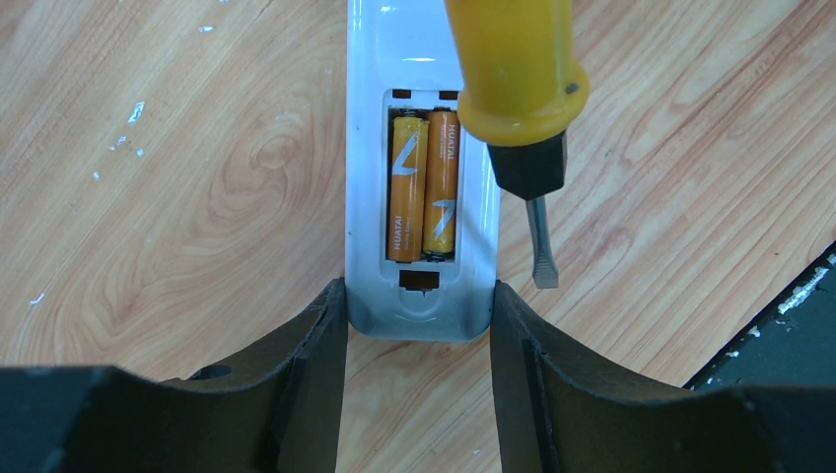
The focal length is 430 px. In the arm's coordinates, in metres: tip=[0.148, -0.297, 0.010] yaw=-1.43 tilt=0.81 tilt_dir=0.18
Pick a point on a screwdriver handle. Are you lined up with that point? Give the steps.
Screwdriver handle: at (513, 69)
Spot straight below the gripper: (421, 290)
Offset right in the picture ≈ 0.015 m
Offset up in the picture ≈ 0.048 m
Picture right, in the arm's axes = (cos(yaw), sin(yaw)) = (cos(-1.43), sin(-1.43)) = (0.140, -0.990)
Picture up, in the arm's axes = (-sin(yaw), cos(yaw)) = (0.990, 0.140)
Move = offset right * picture right + offset up * picture up = 0.015 * (0.140, -0.990) + 0.048 * (0.990, 0.140) = (0.050, -0.008) m
New position = tip + move = (0.148, -0.297) + (0.050, -0.008) = (0.198, -0.305) m
Distance to move = sqrt(0.050^2 + (-0.008)^2) = 0.051 m
Lined up (within 0.02 m)? 0.051 >= 0.02, so no
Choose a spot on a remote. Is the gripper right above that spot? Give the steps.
Remote: at (394, 49)
Spot straight below the gripper: (421, 290)
Offset right in the picture ≈ -0.008 m
Offset up in the picture ≈ 0.075 m
Picture right, in the arm's axes = (cos(yaw), sin(yaw)) = (cos(-1.43), sin(-1.43)) = (0.140, -0.990)
Picture up, in the arm's axes = (-sin(yaw), cos(yaw)) = (0.990, 0.140)
Move = offset right * picture right + offset up * picture up = -0.008 * (0.140, -0.990) + 0.075 * (0.990, 0.140) = (0.073, 0.018) m
New position = tip + move = (0.148, -0.297) + (0.073, 0.018) = (0.221, -0.279) m
Distance to move = sqrt(0.073^2 + 0.018^2) = 0.075 m
Lined up (within 0.02 m)? 0.075 >= 0.02, so no
